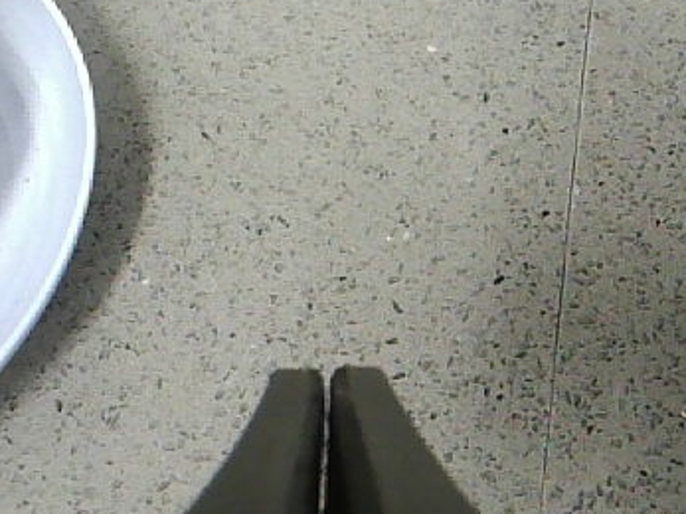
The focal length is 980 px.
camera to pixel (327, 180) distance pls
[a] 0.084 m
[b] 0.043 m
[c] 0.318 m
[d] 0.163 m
c
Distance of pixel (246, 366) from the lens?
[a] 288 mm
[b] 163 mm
a
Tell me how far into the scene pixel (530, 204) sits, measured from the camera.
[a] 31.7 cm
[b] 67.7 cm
a
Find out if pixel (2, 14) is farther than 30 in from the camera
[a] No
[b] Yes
a
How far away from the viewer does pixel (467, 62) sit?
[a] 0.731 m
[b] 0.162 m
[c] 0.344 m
c
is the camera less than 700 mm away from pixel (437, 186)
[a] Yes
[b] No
a
